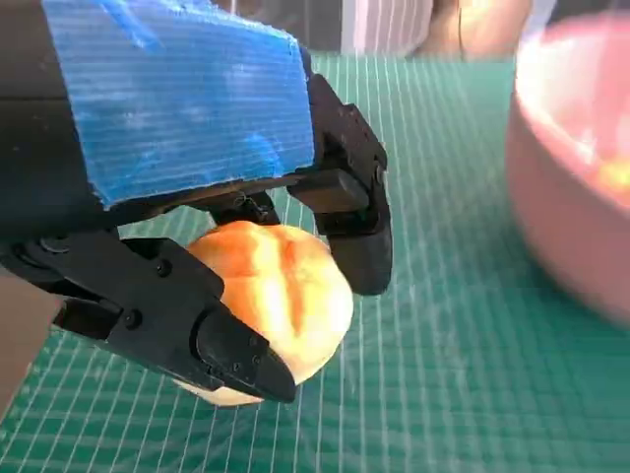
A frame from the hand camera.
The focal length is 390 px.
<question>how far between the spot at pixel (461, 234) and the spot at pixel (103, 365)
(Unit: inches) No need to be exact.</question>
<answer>Approx. 8 inches</answer>
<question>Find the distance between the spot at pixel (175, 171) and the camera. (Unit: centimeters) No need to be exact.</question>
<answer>Approx. 6 centimeters</answer>
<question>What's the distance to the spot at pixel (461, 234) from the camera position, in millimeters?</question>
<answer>Approx. 241 millimeters</answer>
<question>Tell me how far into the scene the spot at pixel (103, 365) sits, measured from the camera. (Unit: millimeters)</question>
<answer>Approx. 187 millimeters</answer>
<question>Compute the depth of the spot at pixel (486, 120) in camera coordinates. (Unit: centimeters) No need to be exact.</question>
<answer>Approx. 32 centimeters</answer>
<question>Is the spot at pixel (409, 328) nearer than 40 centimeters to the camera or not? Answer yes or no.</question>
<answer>Yes</answer>
